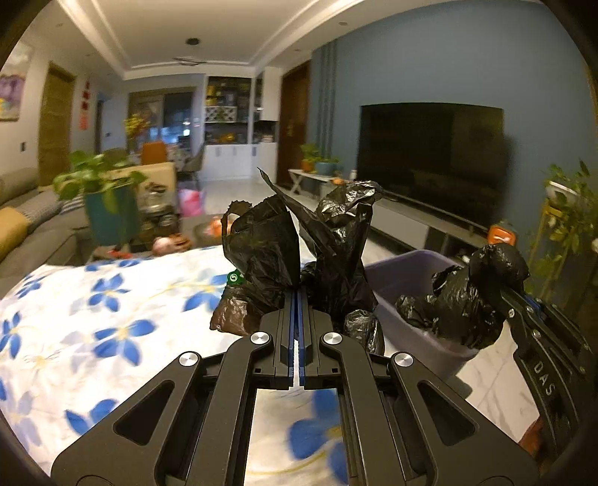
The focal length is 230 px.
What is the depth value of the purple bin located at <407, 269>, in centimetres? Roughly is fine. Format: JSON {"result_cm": 40}
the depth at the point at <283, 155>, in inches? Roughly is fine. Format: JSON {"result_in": 158}
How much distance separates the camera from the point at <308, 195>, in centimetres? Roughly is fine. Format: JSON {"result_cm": 324}
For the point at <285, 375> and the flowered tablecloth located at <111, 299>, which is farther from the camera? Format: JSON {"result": "flowered tablecloth located at <111, 299>"}
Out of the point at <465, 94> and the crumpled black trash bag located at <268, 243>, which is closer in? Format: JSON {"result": "crumpled black trash bag located at <268, 243>"}
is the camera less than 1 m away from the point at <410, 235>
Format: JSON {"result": false}
